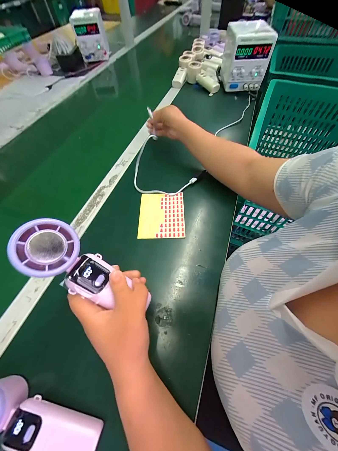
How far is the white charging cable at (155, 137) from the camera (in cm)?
42.5
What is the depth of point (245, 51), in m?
0.577
